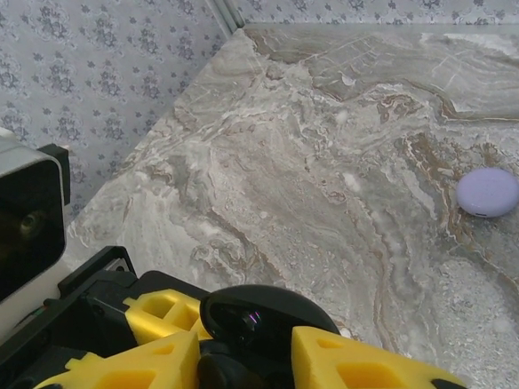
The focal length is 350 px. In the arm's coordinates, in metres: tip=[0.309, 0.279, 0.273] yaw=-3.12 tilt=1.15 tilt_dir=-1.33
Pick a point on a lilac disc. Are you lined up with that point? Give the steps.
Lilac disc: pixel (490, 191)
Spot straight below the gripper: (264, 356)
Error right in the picture ≈ 0.139 m
Error up in the picture ≈ 0.174 m
Picture right, in the arm's axes = (cos(yaw), sin(yaw)) = (cos(-3.12), sin(-3.12)) = (-1.000, -0.022)
Picture up, in the arm's axes = (-sin(yaw), cos(yaw)) = (0.022, -1.000)
Move = error right * picture right + error up * picture up = 0.139 * (-1.000, -0.022) + 0.174 * (0.022, -1.000) = (-0.135, -0.177) m
Goal = tip + move = (0.309, 0.279) + (-0.135, -0.177) = (0.174, 0.102) m
Length of the move = sqrt((-0.135)^2 + (-0.177)^2) = 0.223 m
Lined up (within 0.02 m)? 0.223 >= 0.02, so no
